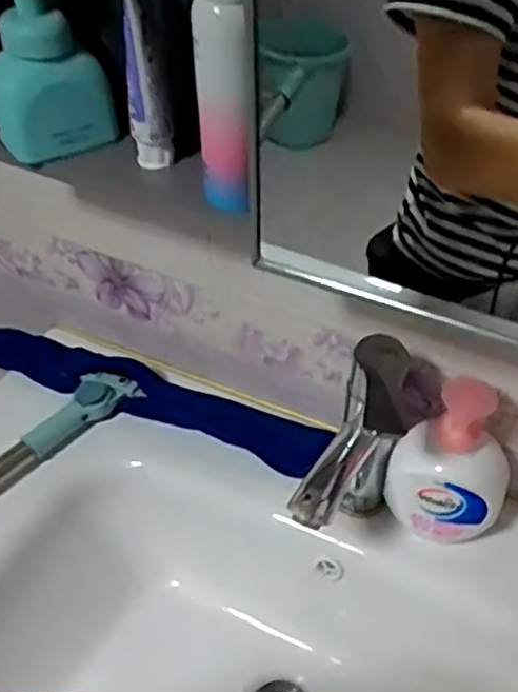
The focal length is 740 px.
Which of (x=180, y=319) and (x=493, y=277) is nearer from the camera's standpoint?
(x=180, y=319)

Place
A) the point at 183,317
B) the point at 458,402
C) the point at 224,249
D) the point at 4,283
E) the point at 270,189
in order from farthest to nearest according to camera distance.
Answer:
the point at 270,189
the point at 4,283
the point at 183,317
the point at 224,249
the point at 458,402

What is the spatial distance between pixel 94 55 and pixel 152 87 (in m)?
0.079

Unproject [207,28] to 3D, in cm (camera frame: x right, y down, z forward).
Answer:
(-3.0, -19.0, 47.6)

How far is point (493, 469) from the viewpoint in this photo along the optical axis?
0.592m

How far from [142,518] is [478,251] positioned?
0.492 m

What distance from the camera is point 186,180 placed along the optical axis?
599 millimetres

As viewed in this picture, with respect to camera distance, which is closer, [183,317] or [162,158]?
[162,158]

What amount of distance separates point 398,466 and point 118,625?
0.312m

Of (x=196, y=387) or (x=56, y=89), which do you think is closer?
(x=56, y=89)

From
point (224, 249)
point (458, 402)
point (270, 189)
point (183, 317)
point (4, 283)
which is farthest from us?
point (270, 189)

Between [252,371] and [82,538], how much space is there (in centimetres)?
22.8

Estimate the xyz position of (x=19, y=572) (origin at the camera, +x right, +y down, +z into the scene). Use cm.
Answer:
(-22.0, 20.9, 68.1)

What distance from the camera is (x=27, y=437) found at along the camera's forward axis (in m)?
0.697

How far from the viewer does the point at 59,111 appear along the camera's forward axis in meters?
0.561

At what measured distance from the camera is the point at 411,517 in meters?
0.629

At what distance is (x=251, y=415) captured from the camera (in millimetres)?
751

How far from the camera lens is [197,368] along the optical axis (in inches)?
30.23

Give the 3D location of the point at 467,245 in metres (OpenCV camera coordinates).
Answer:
(0.251, -0.119, 0.886)

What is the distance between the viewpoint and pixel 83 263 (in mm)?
760

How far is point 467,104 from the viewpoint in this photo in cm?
74.0

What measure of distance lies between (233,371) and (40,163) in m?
0.267

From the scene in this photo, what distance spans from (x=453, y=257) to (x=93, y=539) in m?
0.523
